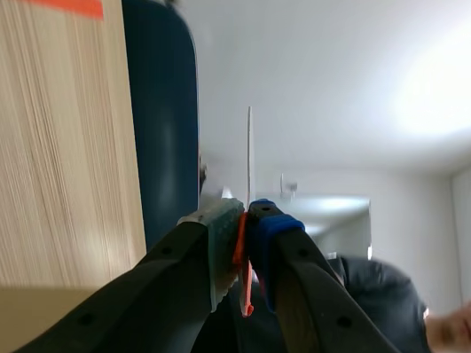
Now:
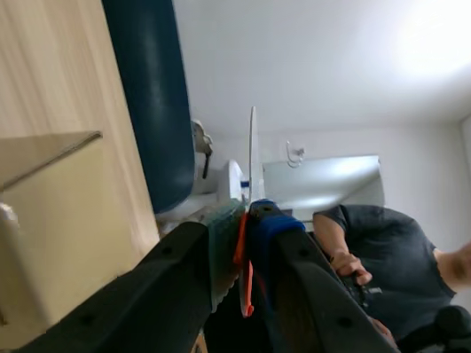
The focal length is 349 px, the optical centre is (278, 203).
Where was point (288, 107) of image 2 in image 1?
[288, 144]
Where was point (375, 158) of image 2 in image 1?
[366, 199]
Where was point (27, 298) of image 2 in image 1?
out of view
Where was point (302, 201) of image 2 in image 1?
hidden
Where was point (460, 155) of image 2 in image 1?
[449, 209]
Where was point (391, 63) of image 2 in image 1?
[393, 117]
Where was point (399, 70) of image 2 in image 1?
[399, 124]
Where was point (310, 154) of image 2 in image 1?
[303, 189]
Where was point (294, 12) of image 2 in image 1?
[306, 61]
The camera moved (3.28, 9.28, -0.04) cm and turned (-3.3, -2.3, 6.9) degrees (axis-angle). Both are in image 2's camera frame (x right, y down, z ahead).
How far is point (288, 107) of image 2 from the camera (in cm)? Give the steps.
Same point in image 1: (288, 144)
Lens distortion: small
With the camera's turn undone = (288, 144) rotated by (3.3, 2.3, -6.9) degrees = (294, 121)
Disparity in y = 121 - 107 = 14 px
Pixels from centre = 121 - 203 = -82 px
Depth = (focal length * move down - pixels from centre * move ahead) / disparity = (349 * 9.28 - (-82) * (-0.04)) / 14 = (3238.72 - 3.28) / 14 = 3235.44 / 14 = 231.1 cm
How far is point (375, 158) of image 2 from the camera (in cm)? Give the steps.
Same point in image 1: (366, 199)
Lens distortion: small
With the camera's turn undone = (366, 199) rotated by (3.3, 2.3, -6.9) degrees = (379, 167)
Disparity in y = 167 - 158 = 9 px, too small to triangulate
Depth by eye ~ 278.9 cm
